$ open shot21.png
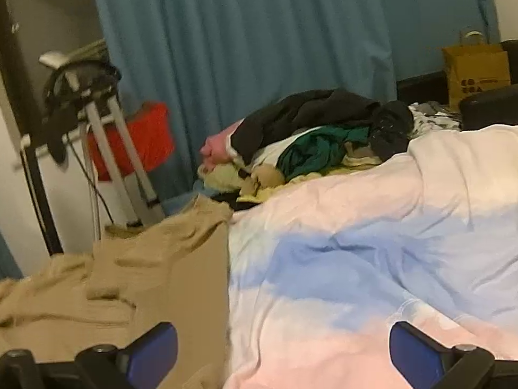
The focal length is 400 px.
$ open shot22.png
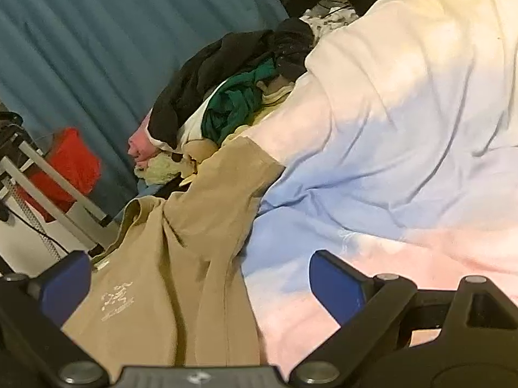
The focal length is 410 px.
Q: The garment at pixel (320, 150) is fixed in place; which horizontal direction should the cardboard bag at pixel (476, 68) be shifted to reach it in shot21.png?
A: Left.
